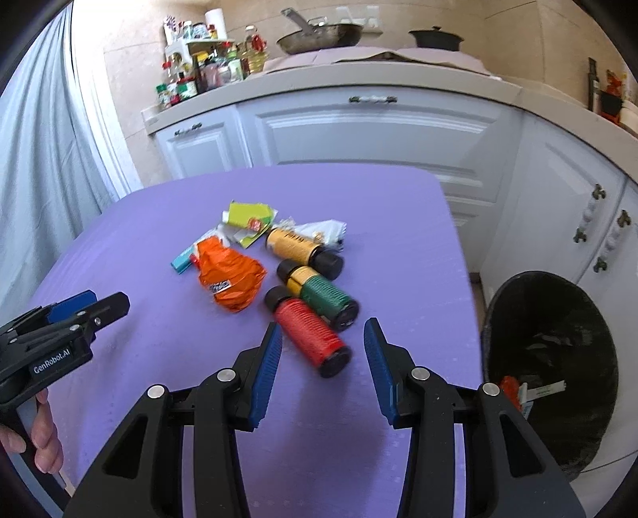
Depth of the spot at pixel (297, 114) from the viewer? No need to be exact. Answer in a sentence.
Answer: Relative to the camera, the spot at pixel (297, 114) sits at a depth of 569 mm.
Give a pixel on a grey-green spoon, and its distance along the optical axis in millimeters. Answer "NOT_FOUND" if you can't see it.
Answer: NOT_FOUND
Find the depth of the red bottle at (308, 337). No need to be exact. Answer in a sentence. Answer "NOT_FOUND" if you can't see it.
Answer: The scene depth at the red bottle at (308, 337) is 132 mm.
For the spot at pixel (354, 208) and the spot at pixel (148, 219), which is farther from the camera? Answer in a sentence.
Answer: Between the spot at pixel (354, 208) and the spot at pixel (148, 219), the object deeper in the scene is the spot at pixel (148, 219).
